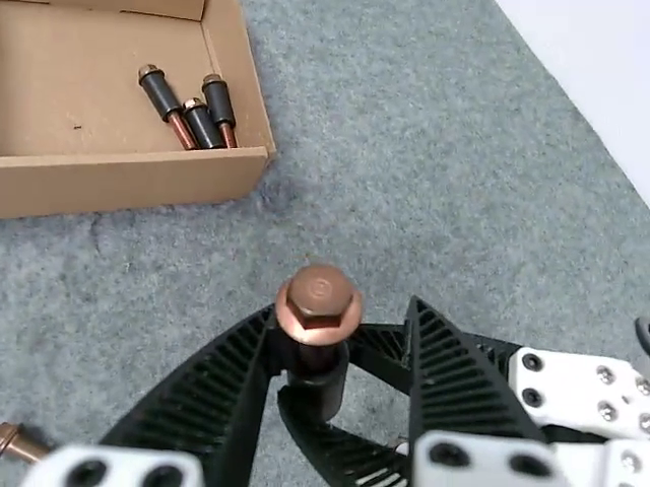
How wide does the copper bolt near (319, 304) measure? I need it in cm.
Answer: It measures about 2.0 cm.
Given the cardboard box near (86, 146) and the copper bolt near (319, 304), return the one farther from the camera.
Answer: It would be the cardboard box.
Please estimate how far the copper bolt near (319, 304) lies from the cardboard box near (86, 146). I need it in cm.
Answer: Around 31.0 cm, point to point.
